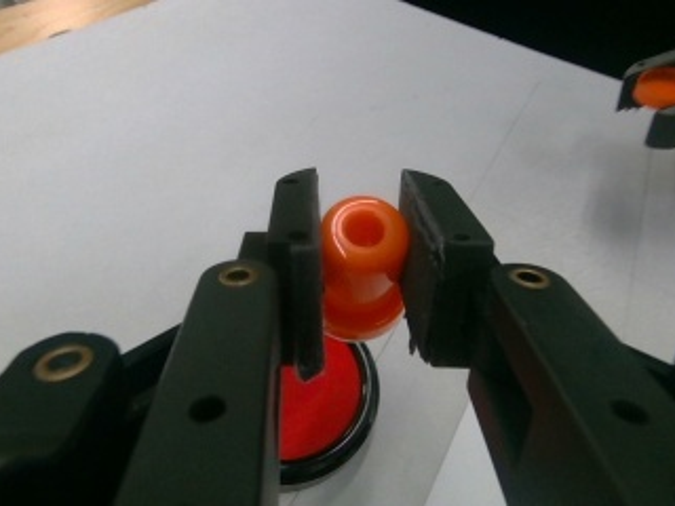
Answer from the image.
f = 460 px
which of the black dish at <325, 399> and the small orange knob-shaped stamp at <363, 277> does the camera see from farther away
1) the small orange knob-shaped stamp
2) the black dish
2
Check the photo: how much farther is the surface at <68, 102> than the disc at <669, 87>?
1) 3.5 cm
2) 5.5 cm
3) 2.2 cm
1
Judge whether the surface at <425, 429> lies more than 8 cm away from the camera.
1) No
2) Yes
2
From the camera's point of view, is the surface at <104, 300> or the surface at <222, 91> farther away?
1) the surface at <222, 91>
2) the surface at <104, 300>
1
Tell which is farther away: the surface at <657, 224> or the surface at <273, 287>.
1) the surface at <273, 287>
2) the surface at <657, 224>
2
In this picture, how far from the camera is the surface at <534, 382>?
1) 10.7 cm
2) 19.9 cm
3) 5.8 cm
4) 36.9 cm
3
